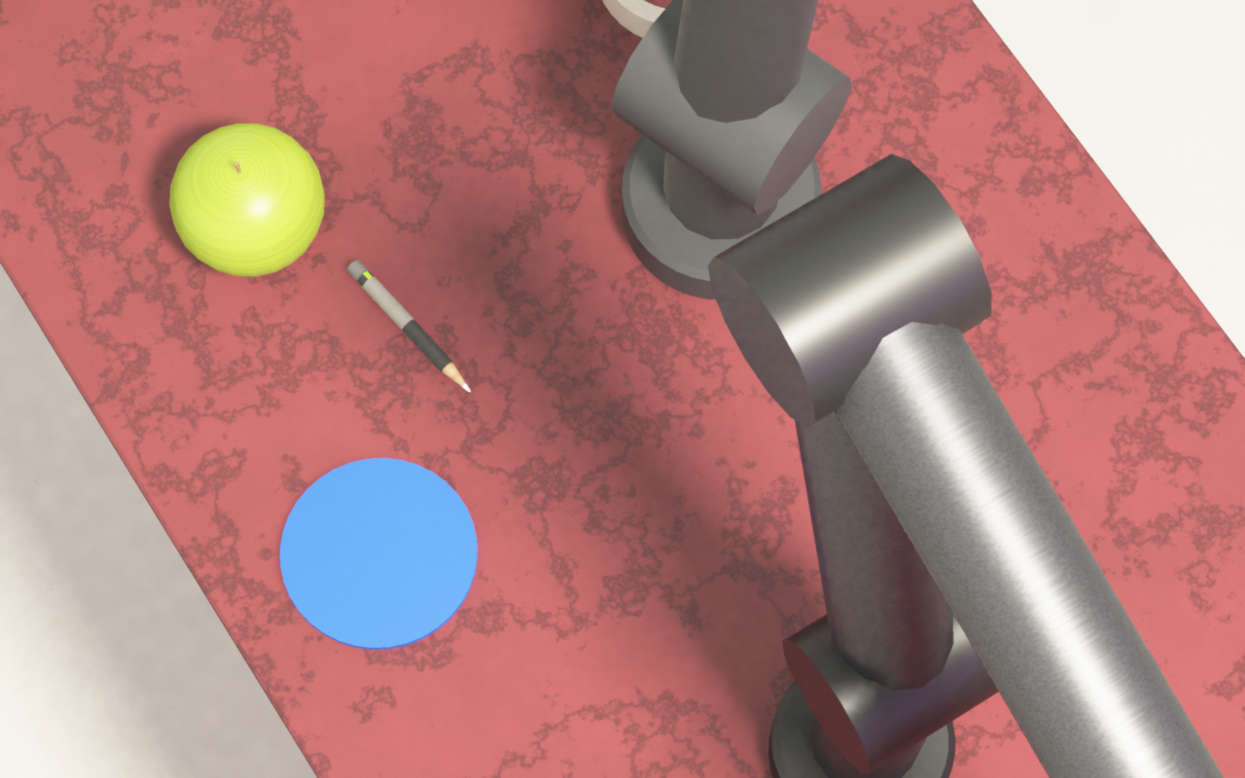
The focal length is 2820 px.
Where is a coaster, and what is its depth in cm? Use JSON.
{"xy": [378, 553], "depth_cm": 148.1}
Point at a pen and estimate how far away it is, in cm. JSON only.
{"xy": [405, 321], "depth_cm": 151.9}
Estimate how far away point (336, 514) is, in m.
1.488
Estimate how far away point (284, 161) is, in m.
1.484
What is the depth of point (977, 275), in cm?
100.4
